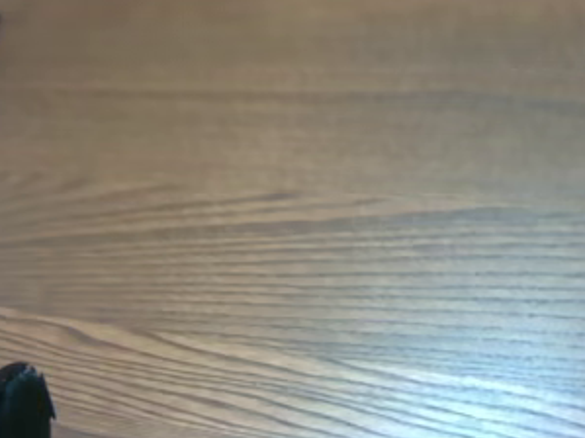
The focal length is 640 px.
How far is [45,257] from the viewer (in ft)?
1.77

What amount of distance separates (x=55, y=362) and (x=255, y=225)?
7.00 inches

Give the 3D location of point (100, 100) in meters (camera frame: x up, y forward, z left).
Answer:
(0.110, 0.596, 0.176)

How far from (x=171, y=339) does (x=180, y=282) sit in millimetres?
43

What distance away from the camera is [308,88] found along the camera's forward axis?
0.54 meters

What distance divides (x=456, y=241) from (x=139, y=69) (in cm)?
34.1

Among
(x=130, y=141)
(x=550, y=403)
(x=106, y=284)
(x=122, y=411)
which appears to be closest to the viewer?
(x=550, y=403)

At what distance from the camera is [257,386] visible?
44.3 centimetres

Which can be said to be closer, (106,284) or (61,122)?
(106,284)

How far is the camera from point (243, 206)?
504 millimetres

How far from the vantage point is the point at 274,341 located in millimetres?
452

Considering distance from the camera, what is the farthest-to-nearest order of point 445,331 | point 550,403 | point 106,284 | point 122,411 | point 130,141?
point 130,141, point 106,284, point 122,411, point 445,331, point 550,403

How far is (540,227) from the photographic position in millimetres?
429

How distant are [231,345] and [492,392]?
17.9 cm

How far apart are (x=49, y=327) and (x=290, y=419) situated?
0.680 ft

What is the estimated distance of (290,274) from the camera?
469 mm

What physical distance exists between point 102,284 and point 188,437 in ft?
0.46

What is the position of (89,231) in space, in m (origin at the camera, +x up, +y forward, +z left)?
(-0.009, 0.536, 0.165)

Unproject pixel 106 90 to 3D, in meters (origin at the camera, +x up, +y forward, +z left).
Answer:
(0.120, 0.599, 0.172)

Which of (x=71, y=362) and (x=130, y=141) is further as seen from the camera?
(x=130, y=141)

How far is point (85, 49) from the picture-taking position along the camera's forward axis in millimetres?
631

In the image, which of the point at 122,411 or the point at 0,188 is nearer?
the point at 122,411

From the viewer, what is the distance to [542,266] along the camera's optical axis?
1.372ft
